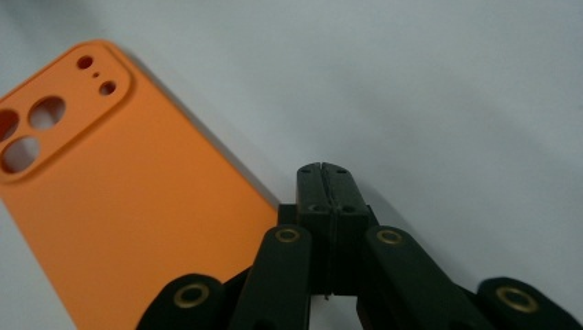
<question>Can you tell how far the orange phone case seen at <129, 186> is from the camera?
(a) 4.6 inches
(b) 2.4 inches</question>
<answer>a</answer>
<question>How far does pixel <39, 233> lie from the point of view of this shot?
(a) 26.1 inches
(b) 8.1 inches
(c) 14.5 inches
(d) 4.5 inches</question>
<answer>d</answer>
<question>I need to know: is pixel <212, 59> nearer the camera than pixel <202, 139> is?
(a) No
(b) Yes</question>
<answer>a</answer>
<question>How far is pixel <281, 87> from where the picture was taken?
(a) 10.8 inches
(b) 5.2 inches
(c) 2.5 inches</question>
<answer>b</answer>
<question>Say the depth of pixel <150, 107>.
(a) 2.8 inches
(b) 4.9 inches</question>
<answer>b</answer>
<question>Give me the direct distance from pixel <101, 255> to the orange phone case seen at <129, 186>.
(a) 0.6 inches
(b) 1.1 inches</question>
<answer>b</answer>
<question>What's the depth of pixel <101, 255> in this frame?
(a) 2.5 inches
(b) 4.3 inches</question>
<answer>b</answer>
